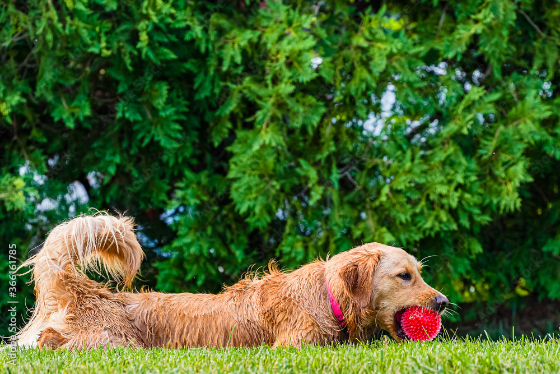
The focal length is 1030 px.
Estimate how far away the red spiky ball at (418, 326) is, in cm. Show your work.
Endpoints: (400, 324), (441, 324)
Actual size ≈ 29.4 cm
Size in pixels = 441 - 400 = 41 px
Distance from the camera = focal length * actual size / size in pixels = 1030 * 29.4 / 41 = 738.6 cm
